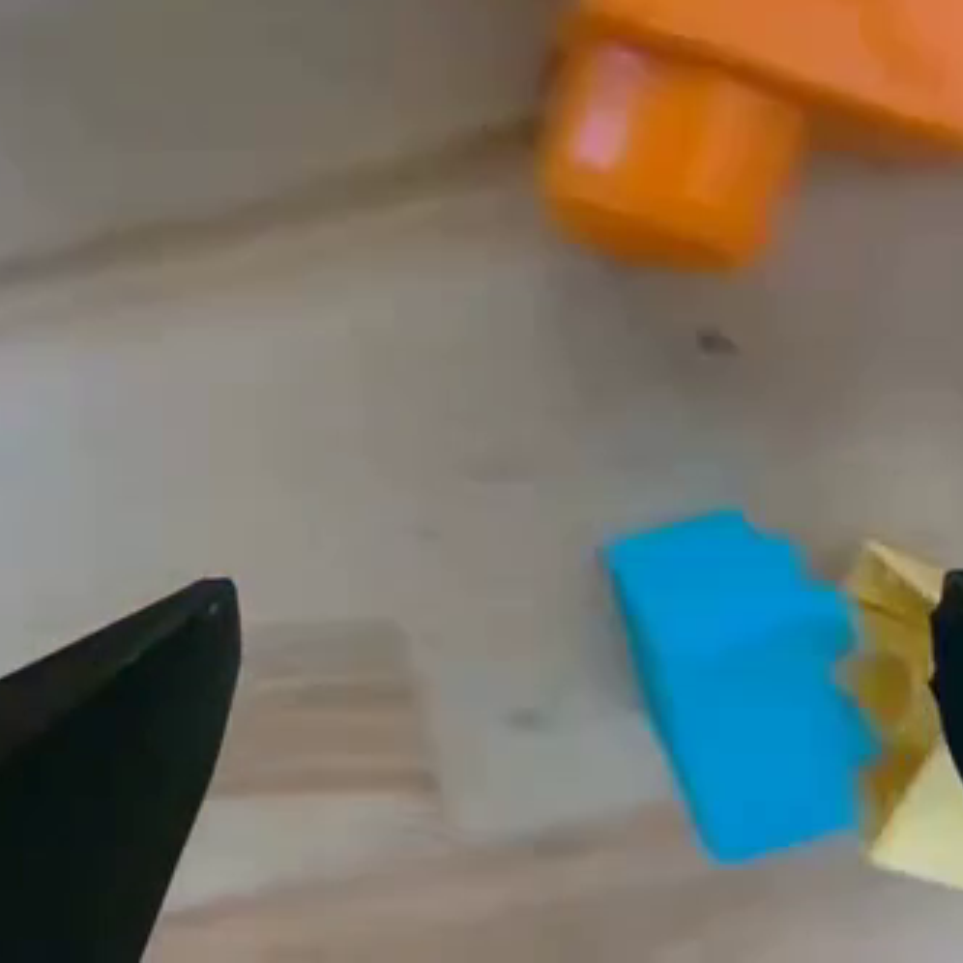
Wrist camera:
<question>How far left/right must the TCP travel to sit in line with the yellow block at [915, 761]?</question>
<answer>Right by 4.0cm.</answer>
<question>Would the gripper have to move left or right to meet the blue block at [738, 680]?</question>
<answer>Right.</answer>
